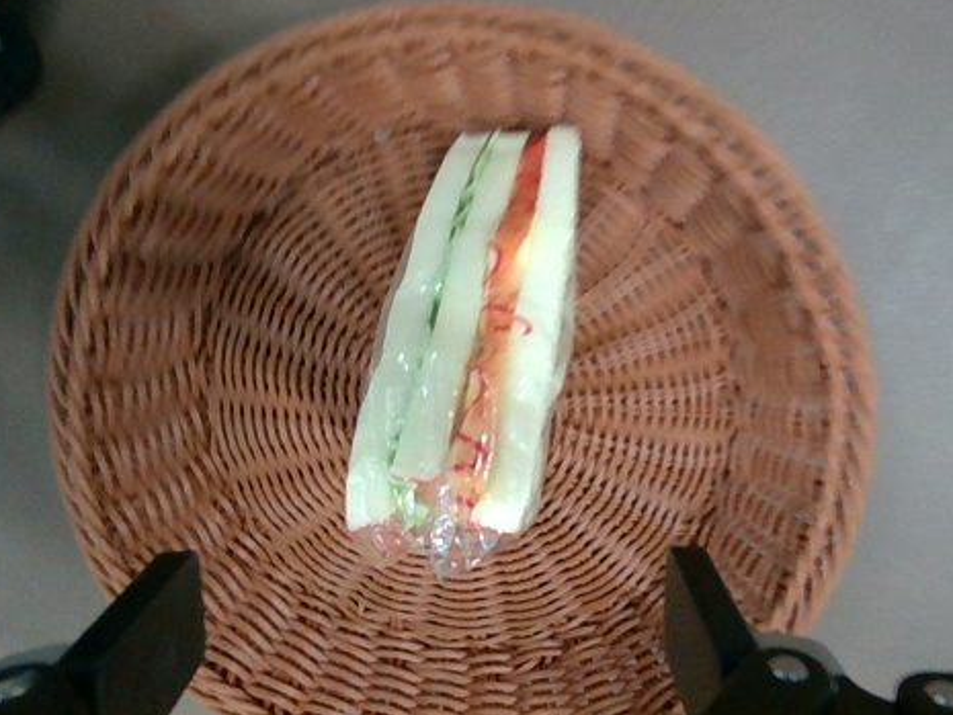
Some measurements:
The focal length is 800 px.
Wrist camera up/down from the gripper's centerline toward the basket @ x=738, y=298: up
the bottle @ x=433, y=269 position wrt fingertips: no bottle in this image
